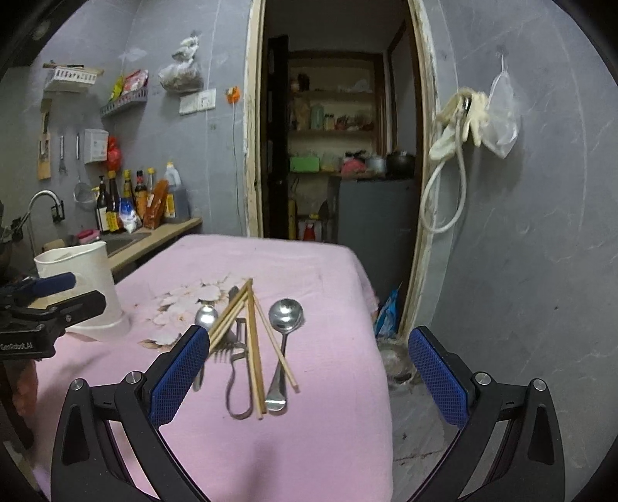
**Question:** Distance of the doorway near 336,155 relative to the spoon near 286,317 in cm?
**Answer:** 200.8 centimetres

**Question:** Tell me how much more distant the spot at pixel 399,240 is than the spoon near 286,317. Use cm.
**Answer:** 100.4 centimetres

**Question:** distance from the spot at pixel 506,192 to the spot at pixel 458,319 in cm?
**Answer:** 51.2 centimetres

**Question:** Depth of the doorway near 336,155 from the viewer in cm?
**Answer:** 199.6 centimetres

